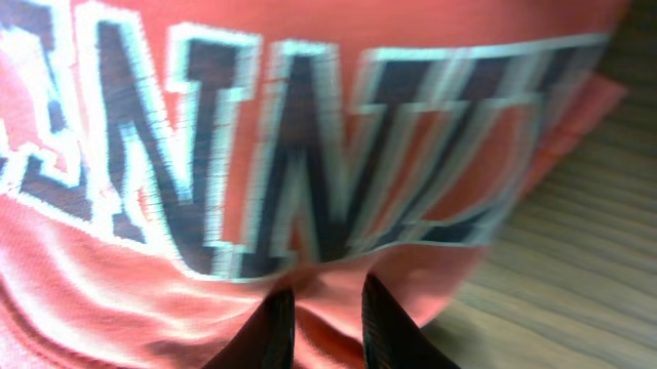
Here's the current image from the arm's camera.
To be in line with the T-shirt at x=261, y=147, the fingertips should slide 18 mm left.
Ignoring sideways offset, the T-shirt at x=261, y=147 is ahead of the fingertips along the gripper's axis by 18 mm.
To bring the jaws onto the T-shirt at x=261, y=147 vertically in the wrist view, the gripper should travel 41 mm up.
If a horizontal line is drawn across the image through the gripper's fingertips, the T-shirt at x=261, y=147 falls above it.
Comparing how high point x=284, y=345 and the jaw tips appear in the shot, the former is lower.
